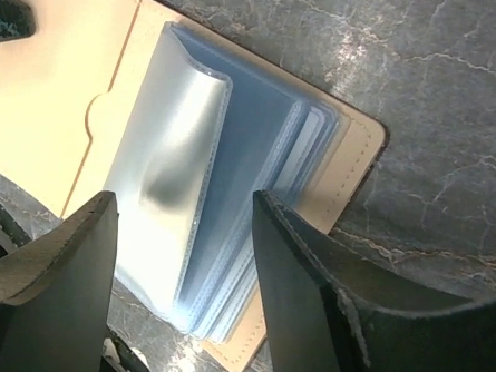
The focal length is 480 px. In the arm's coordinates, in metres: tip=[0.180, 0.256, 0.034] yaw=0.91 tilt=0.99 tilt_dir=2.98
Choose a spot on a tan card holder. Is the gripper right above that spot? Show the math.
Tan card holder: pixel (65, 76)
Going straight down, the gripper lands at: (196, 198)
Error right in the image: about -0.074 m
Error up in the image: about 0.043 m
Image right, in the arm's axes = (cos(yaw), sin(yaw)) = (cos(0.91), sin(0.91)) = (0.614, 0.790)
Image up, in the arm's axes = (-sin(yaw), cos(yaw)) = (-0.790, 0.614)
Move = error right * image right + error up * image up = -0.074 * (0.614, 0.790) + 0.043 * (-0.790, 0.614) = (-0.079, -0.032) m
Goal = tip + move = (0.180, 0.256) + (-0.079, -0.032) = (0.101, 0.224) m
Distance to move = sqrt((-0.079)^2 + (-0.032)^2) = 0.085 m
Lined up (within 0.02 m)? 0.085 >= 0.02, so no
